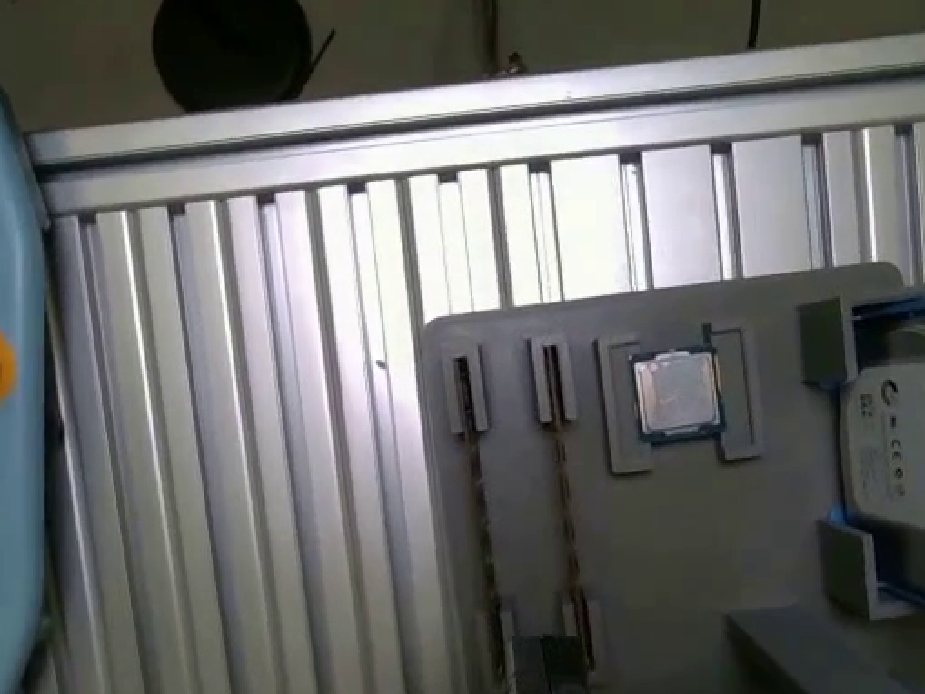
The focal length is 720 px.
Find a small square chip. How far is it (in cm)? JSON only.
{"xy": [680, 406], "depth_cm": 29.6}
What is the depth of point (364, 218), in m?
0.312
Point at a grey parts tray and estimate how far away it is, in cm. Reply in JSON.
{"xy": [680, 533], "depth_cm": 31.0}
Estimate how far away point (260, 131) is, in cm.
30.6
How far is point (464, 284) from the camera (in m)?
0.312
